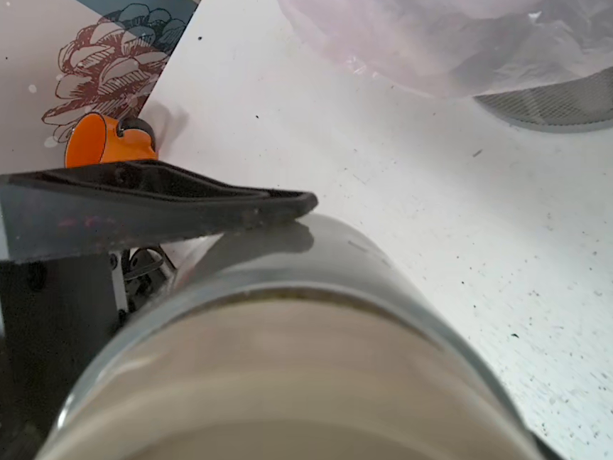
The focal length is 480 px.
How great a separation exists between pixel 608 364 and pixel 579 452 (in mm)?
57

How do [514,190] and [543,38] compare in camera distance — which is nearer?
[543,38]

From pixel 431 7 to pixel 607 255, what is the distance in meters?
0.24

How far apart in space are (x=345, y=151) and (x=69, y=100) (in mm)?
428

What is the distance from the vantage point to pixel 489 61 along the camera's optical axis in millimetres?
220

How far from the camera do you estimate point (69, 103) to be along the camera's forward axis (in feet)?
2.13

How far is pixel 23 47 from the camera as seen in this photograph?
57.0 cm

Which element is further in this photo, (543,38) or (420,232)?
(420,232)

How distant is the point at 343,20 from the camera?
0.683 feet

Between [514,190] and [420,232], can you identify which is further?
[420,232]

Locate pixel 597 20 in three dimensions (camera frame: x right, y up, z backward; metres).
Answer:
(0.108, 0.073, -0.182)

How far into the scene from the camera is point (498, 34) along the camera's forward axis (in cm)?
20.6

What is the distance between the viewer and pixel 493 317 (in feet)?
1.26

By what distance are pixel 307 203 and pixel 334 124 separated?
0.37 metres

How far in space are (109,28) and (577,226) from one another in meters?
0.60

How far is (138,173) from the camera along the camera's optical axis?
0.429 ft

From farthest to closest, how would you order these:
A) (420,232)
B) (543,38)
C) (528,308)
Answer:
(420,232) > (528,308) > (543,38)

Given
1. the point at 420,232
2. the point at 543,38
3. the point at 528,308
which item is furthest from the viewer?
the point at 420,232

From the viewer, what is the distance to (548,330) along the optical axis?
1.195 feet

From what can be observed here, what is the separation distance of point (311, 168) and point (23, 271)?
14.94 inches

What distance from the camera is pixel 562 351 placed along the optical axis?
359 millimetres

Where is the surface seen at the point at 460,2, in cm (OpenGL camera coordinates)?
(5.8, 8.1, -18.2)

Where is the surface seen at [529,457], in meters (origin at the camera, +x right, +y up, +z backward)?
(0.026, -0.025, -0.063)
